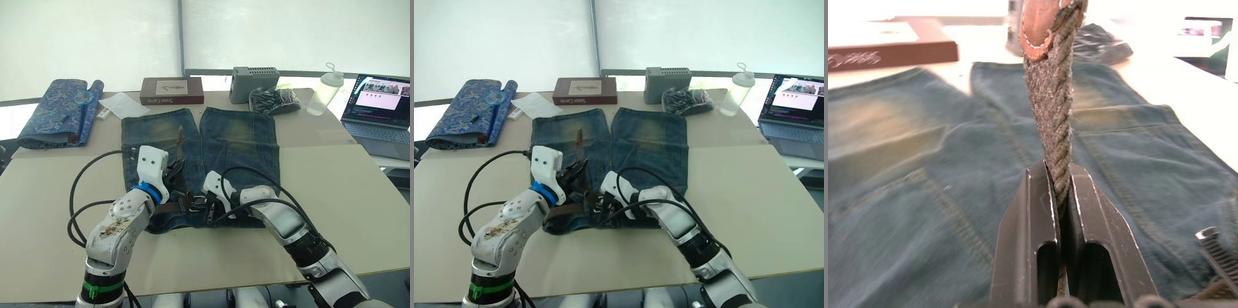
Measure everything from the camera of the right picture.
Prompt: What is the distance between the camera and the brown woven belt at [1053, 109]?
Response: 2.7 inches.

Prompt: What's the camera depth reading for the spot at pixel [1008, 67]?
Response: 17.0 inches.

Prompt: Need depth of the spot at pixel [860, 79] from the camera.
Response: 14.2 inches.

